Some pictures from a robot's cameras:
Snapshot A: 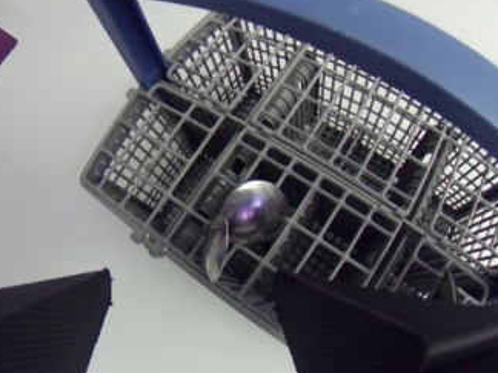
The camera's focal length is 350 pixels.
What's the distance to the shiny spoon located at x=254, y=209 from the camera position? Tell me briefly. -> About 6 in.
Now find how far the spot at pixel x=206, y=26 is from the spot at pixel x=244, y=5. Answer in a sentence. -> It comes to 5 in.
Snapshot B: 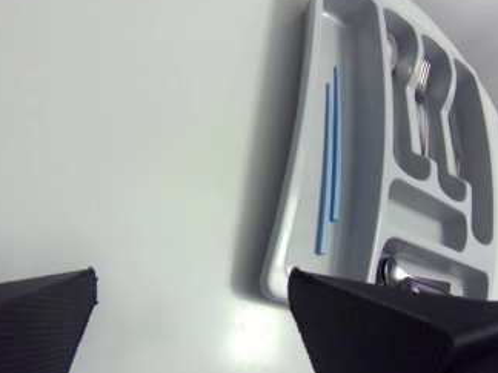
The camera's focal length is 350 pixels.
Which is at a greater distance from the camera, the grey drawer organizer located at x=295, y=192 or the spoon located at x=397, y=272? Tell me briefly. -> Probably the spoon.
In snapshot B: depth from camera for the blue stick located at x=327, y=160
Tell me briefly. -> 12 in, roughly.
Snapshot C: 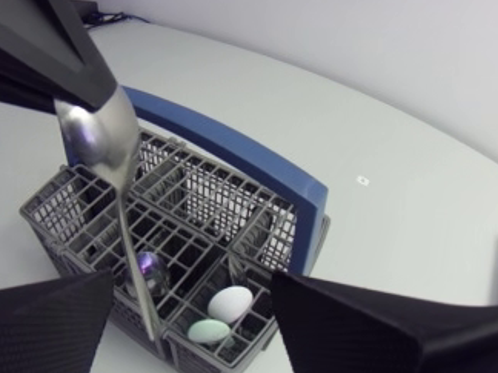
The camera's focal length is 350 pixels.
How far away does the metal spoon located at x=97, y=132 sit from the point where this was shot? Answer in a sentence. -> The metal spoon located at x=97, y=132 sits about 3 in away.
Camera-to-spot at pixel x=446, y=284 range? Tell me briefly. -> Somewhere near 15 in.
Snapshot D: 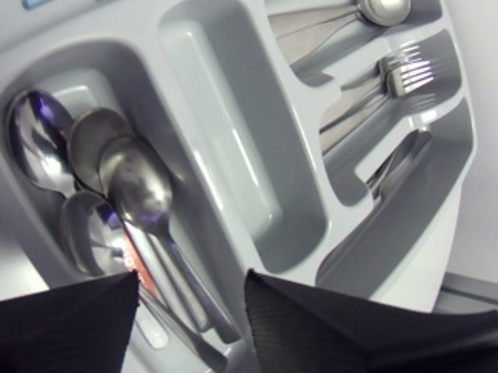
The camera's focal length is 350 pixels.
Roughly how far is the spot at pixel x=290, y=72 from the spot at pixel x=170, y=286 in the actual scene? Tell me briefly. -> Looks like 4 in.
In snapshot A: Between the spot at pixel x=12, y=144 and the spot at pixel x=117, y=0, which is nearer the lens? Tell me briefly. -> the spot at pixel x=117, y=0
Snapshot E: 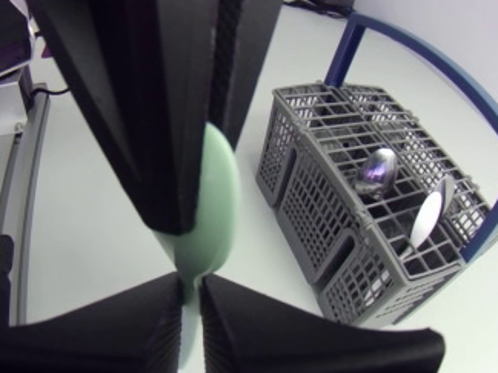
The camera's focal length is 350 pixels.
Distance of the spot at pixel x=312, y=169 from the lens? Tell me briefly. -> Somewhere near 11 in.
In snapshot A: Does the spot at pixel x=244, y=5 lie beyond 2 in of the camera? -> yep
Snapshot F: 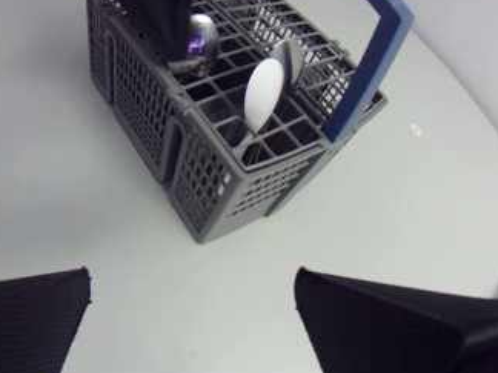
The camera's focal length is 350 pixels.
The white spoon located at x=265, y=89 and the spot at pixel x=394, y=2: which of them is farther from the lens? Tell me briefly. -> The white spoon located at x=265, y=89.
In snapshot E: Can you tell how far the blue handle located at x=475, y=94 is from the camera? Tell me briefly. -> Close to 8 in.
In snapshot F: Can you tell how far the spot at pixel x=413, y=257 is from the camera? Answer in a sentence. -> I'd estimate 13 in.
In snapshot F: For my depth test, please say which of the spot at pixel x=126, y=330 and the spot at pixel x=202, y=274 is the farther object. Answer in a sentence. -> The spot at pixel x=202, y=274, it's more distant.
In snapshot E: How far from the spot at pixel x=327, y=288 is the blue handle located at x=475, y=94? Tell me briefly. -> Straight line: 8 in.
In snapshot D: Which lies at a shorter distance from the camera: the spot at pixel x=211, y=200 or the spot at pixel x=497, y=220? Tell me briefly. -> Closer: the spot at pixel x=211, y=200
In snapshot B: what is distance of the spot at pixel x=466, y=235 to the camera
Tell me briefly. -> Close to 13 in.
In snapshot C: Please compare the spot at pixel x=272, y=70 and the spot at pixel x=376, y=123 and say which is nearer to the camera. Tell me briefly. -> Going with the spot at pixel x=376, y=123.
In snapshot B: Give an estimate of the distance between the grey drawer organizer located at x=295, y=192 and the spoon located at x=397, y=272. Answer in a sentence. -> I'd say 5 in.
